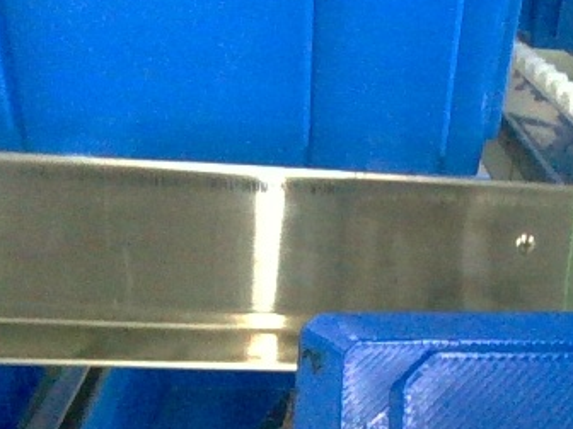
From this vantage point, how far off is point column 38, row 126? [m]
0.333
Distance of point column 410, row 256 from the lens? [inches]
11.3
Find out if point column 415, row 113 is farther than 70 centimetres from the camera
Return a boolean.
False
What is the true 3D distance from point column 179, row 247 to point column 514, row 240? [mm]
139
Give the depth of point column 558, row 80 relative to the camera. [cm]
60.6
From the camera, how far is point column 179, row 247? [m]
0.296
